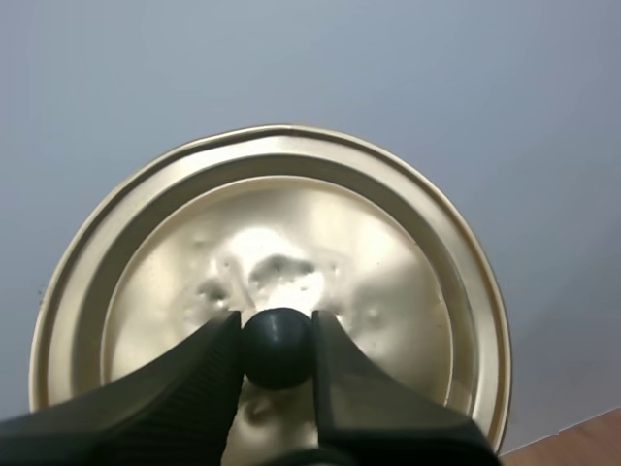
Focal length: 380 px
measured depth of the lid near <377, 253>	15 centimeters.
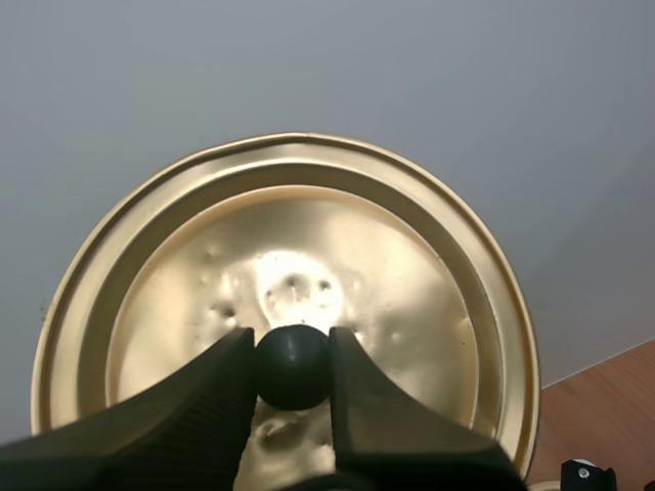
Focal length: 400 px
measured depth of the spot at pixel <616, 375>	51 centimeters.
